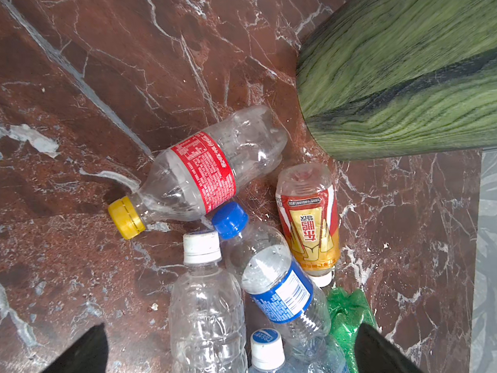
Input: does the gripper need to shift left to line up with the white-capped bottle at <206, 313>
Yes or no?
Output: Yes
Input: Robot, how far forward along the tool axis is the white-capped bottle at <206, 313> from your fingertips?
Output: 77 mm
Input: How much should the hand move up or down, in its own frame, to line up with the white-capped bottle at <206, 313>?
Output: Down 78 mm
